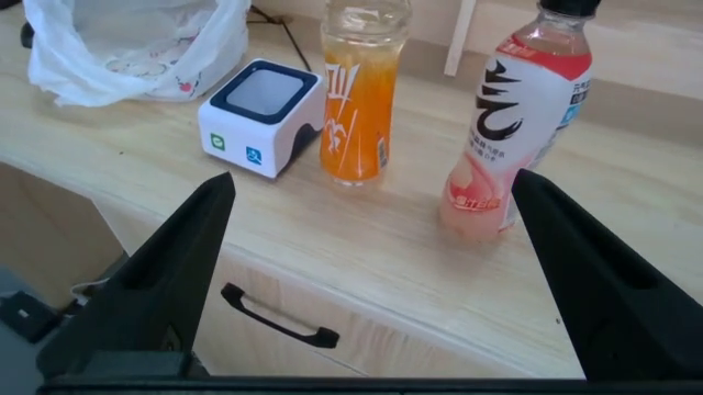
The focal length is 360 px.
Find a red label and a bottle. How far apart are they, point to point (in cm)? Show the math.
Red label: at (569, 66), depth ~ 19.6 cm
Bottle: at (535, 81), depth ~ 20.4 cm
Difference in the image plane ~ 1.6 cm
Depth difference = 20.4 - 19.6 = 0.8 cm
Total distance = sqrt(difference in the image plane**2 + depth difference**2) = sqrt(1.6**2 + 0.8**2) = 1.8 cm
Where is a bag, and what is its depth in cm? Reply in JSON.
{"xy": [145, 49], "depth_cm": 58.8}
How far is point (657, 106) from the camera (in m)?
0.497
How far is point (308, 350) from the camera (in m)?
0.406
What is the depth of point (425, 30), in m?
0.629
